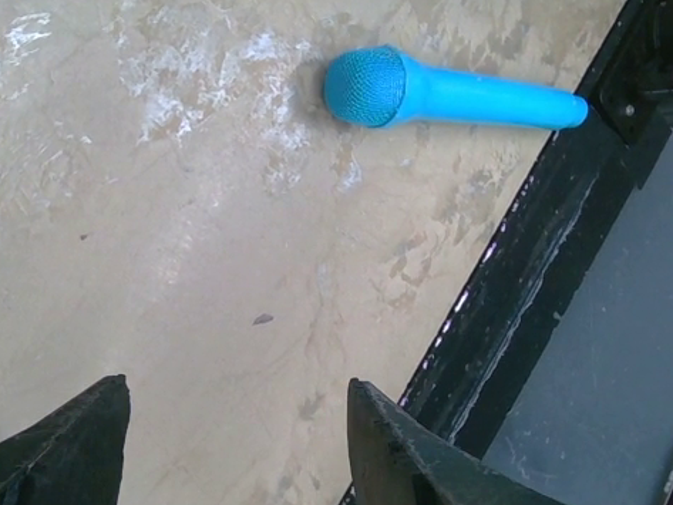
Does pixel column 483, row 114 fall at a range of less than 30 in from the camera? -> Yes
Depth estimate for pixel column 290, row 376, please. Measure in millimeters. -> 411 mm
